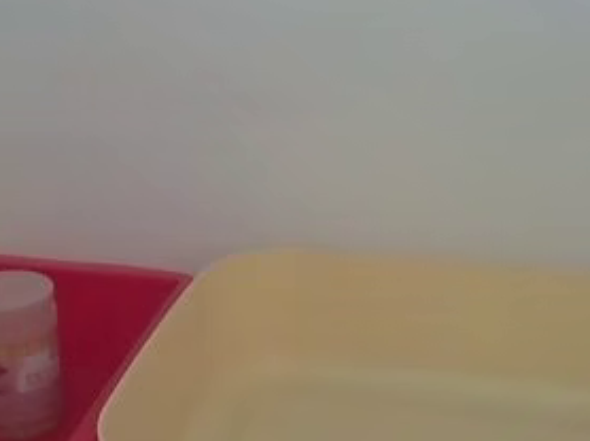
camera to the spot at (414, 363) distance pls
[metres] 0.488 m
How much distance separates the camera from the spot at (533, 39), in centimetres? 46.4 cm
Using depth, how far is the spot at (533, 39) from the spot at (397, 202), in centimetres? 11.3 cm
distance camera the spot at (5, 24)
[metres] 0.515 m
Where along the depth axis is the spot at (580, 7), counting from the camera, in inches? 17.9 in
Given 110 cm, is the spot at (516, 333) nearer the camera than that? yes
